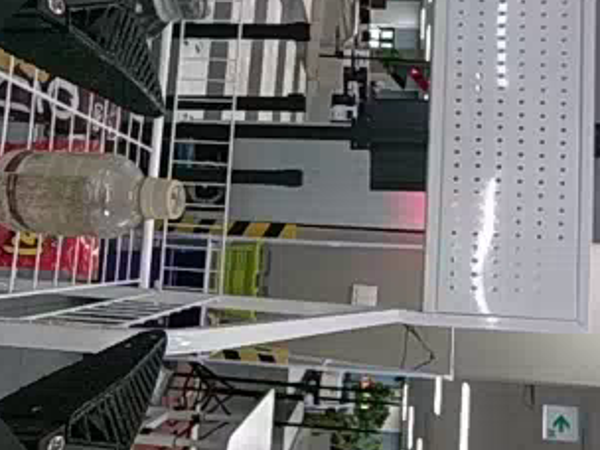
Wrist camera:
Q: Which is at less depth: the surface at 399,202 or the cream cap at pixel 164,198?
A: cream cap at pixel 164,198
Q: So which is further, the surface at 486,109 or the surface at 235,259?
A: surface at 235,259
Q: Could you tell me how far apart the cream cap at pixel 164,198 and the surface at 28,190 really are in meters?
A: 0.09
